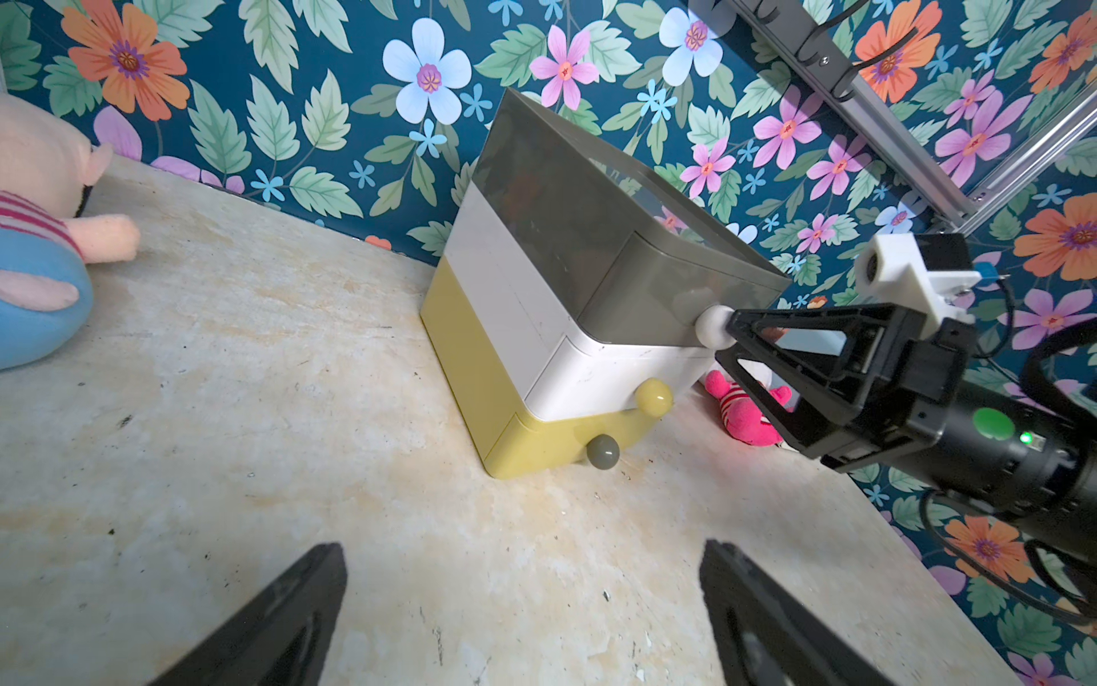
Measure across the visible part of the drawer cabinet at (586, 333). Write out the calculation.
Actual span ≈ 23.5 cm
Edge pixels: (453, 229), (675, 403)
Span in the image = √((675 − 453)² + (403 − 229)²) = 282 px
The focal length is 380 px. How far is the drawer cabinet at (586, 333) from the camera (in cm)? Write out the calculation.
Distance = focal length × actual span / span in the image = 380 × 23.5 / 282 = 31.7 cm
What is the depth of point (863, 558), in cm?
51.1
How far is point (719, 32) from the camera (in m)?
0.44
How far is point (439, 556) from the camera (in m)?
0.25
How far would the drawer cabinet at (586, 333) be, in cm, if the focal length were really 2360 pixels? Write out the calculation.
Distance = focal length × actual span / span in the image = 2360 × 23.5 / 282 = 196.7 cm
